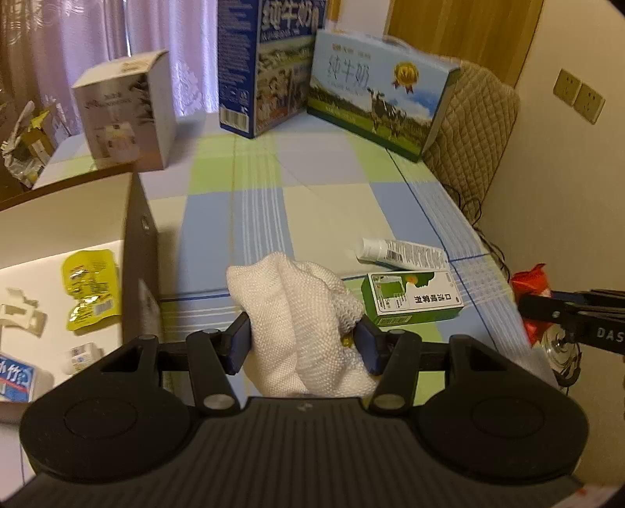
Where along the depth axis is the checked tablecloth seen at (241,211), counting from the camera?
~38.4cm
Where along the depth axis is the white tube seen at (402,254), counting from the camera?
~34.6cm
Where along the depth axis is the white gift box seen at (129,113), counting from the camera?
~33.0cm
